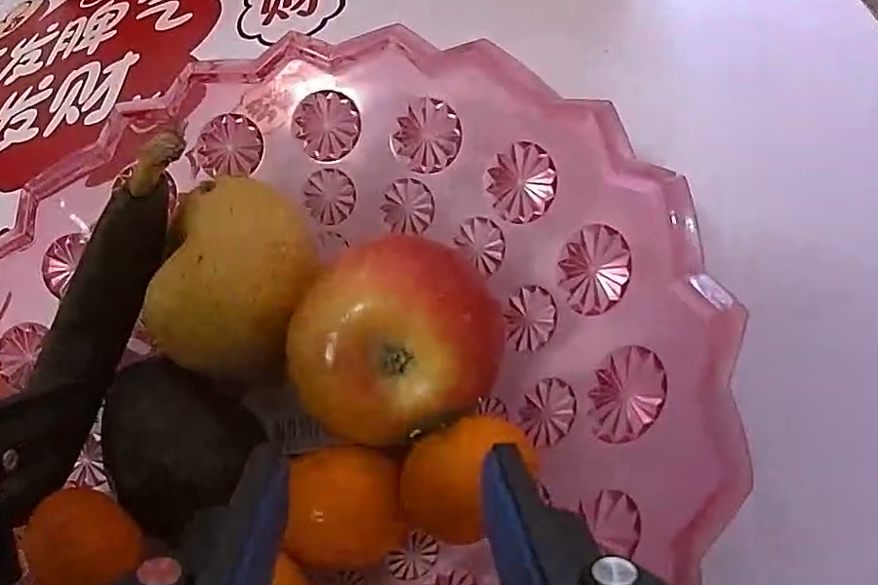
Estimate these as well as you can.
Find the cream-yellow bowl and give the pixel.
Not visible.
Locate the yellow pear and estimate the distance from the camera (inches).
column 226, row 277, 7.1 in
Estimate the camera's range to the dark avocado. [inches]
~6.7 in.
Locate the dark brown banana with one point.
column 99, row 296
